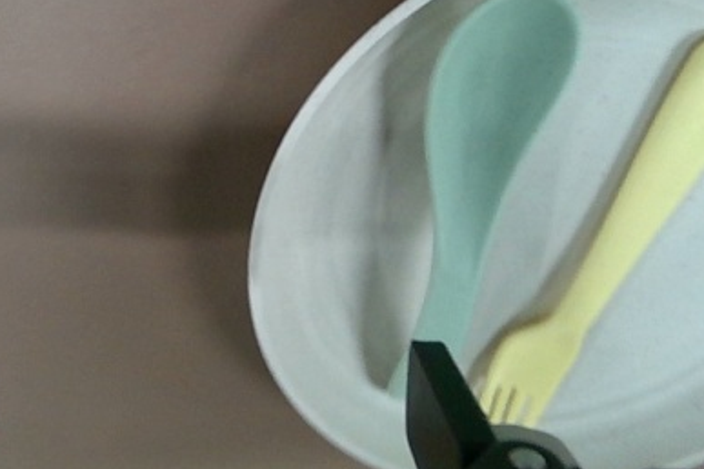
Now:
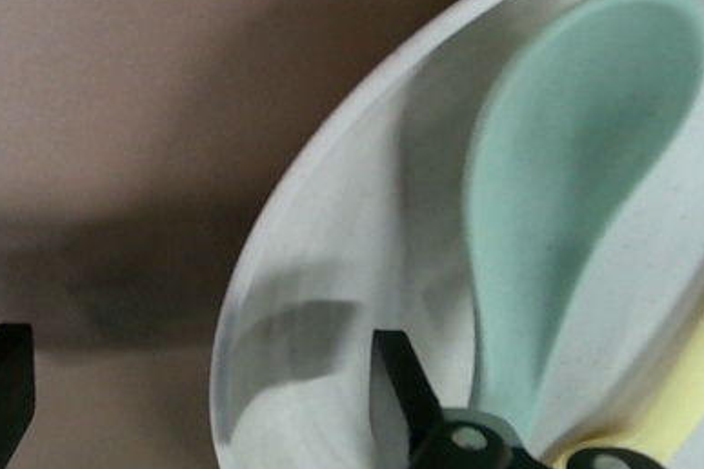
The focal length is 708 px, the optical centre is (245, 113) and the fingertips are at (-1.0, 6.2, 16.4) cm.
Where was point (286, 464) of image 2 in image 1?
[292, 311]
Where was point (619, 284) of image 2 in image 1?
[541, 203]
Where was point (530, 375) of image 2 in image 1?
[471, 260]
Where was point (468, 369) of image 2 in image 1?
[429, 254]
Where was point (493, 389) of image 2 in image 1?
[446, 267]
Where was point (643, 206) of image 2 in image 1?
[554, 144]
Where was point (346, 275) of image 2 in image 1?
[345, 189]
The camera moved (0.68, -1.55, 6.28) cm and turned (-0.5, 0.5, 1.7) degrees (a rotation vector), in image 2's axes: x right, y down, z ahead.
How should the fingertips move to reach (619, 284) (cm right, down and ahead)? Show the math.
Match in image 1: (541, 203)
Lens distortion: small
With the camera's turn undone = (541, 203) rotated by (0.5, -0.5, -1.7) degrees = (536, 188)
Disparity in y = 188 - 284 = -96 px
Pixels from centre = 188 - 113 = 75 px
Depth = (focal length * move down - pixels from centre * move ahead) / disparity = (708 * (-1.55) - 75 * 6.28) / (-96) = (-1097.4 - 471) / (-96) = -1568.4 / (-96) = 16.3 cm
Right of the camera = (x - centre x) * depth / focal length = (619 - 245) * 16.3 / 708 = 8.6 cm
Down from the camera = (y - centre y) * depth / focal length = (284 - 113) * 16.3 / 708 = 3.9 cm
From the fingertips = (right, down, depth) - fingertips = (8.6, 3.9, 16.3) - (-1.0, 6.2, 16.4) = (9.6, -2.3, -0.1) cm
If I closed now, would that point be between the fingertips? no
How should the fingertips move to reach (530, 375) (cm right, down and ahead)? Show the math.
Match in image 1: (471, 260)
Lens distortion: small
With the camera's turn undone = (471, 260) rotated by (0.5, -0.5, -1.7) degrees = (468, 247)
Disparity in y = 247 - 375 = -128 px
Pixels from centre = 247 - 113 = 134 px
Depth = (focal length * move down - pixels from centre * move ahead) / disparity = (708 * (-1.55) - 134 * 6.28) / (-128) = (-1097.4 - 841.52) / (-128) = -1938.92 / (-128) = 15.1 cm
Right of the camera = (x - centre x) * depth / focal length = (530 - 245) * 15.1 / 708 = 6.1 cm
Down from the camera = (y - centre y) * depth / focal length = (375 - 113) * 15.1 / 708 = 5.6 cm
From the fingertips = (right, down, depth) - fingertips = (6.1, 5.6, 15.1) - (-1.0, 6.2, 16.4) = (7.1, -0.6, -1.3) cm
If I closed now, would that point be between the fingertips? no
